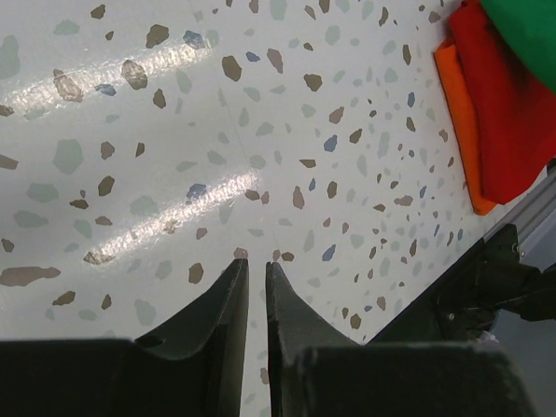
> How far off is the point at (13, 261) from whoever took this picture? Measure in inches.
I'd say 8.3 inches.
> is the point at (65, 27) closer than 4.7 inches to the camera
no
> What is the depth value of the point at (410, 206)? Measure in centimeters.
I'd say 40.7 centimeters.
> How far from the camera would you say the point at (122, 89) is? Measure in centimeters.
The point at (122, 89) sits about 23.0 centimeters away.
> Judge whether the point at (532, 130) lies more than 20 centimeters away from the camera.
yes
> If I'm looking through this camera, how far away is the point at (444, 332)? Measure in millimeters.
Its depth is about 461 millimeters.
